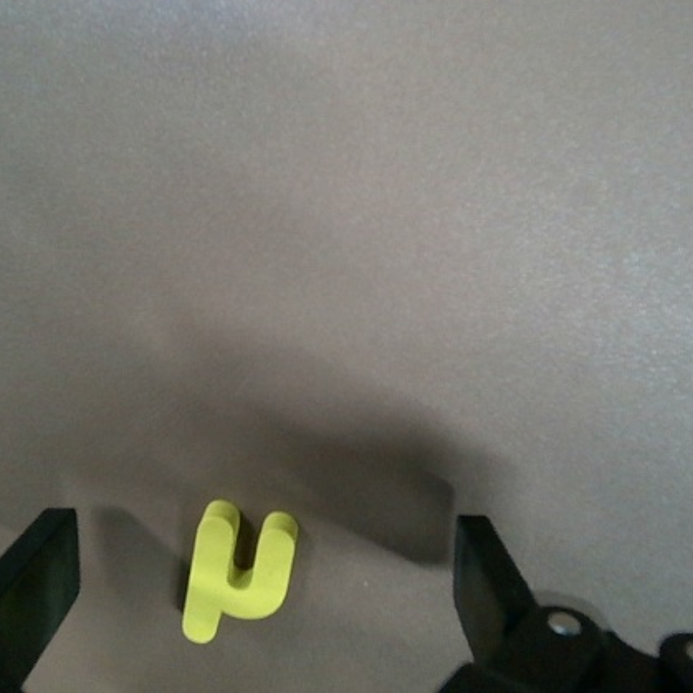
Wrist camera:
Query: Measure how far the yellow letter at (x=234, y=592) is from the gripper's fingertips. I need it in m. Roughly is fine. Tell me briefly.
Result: The yellow letter at (x=234, y=592) is located 0.02 meters from the end effector's fingertips.
